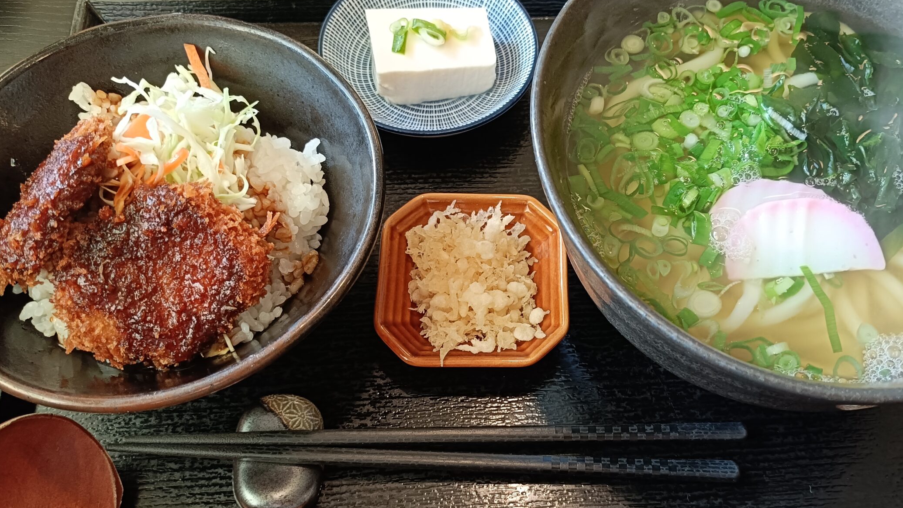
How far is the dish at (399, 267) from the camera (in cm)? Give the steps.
Edge pixels: (378, 280), (567, 280)
Actual span ≈ 7.5 cm
Apparent span = 567 - 378 = 189 px
Focal length ≈ 810 px
Distance from the camera = focal length * actual span / apparent span = 810 * 7.5 / 189 = 32.1 cm
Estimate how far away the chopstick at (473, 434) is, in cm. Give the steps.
Edge pixels: (124, 438), (748, 430)
Actual span ≈ 23.1 cm
Apparent span = sqrt((748 - 124)^2 + (438 - 430)^2) = 624 px
Distance from the camera = focal length * actual span / apparent span = 810 * 23.1 / 624 = 30.0 cm
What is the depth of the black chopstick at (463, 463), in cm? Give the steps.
Edge pixels: (117, 451), (739, 471)
Actual span ≈ 22.7 cm
Apparent span = sqrt((739 - 117)^2 + (471 - 451)^2) = 622 px
Distance from the camera = focal length * actual span / apparent span = 810 * 22.7 / 622 = 29.6 cm
